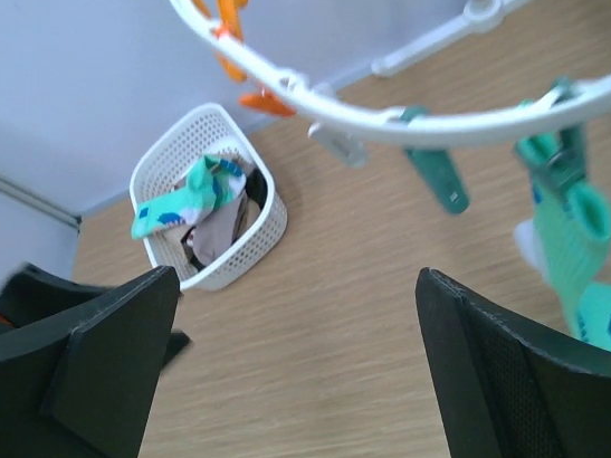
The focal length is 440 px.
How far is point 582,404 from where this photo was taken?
0.210 ft

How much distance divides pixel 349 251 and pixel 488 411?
0.531 metres

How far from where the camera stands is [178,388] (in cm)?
67.0

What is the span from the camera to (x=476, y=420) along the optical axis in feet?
0.334

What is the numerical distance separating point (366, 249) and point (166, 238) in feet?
1.123

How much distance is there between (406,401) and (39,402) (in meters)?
0.487

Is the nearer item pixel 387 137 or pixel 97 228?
pixel 387 137

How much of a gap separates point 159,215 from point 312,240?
26.7 centimetres

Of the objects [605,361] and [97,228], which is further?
[97,228]

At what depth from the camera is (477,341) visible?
10.2cm

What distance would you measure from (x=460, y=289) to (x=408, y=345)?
429 mm

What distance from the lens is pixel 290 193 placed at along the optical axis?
0.730 m

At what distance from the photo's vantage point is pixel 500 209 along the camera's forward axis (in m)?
0.544

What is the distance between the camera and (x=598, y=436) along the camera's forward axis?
60mm

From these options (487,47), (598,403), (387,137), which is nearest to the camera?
(598,403)

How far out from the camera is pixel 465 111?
0.632m

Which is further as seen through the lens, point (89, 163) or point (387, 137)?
point (89, 163)

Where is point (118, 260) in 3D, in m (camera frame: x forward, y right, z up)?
(0.886, -0.381, -0.065)

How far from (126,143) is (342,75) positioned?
0.459m

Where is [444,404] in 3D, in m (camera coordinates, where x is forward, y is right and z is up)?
(0.125, 0.040, -0.050)

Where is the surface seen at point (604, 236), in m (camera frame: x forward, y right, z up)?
(0.237, 0.163, -0.004)

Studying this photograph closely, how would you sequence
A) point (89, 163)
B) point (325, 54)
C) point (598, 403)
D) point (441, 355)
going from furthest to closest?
point (89, 163)
point (325, 54)
point (441, 355)
point (598, 403)

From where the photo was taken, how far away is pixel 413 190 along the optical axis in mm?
617
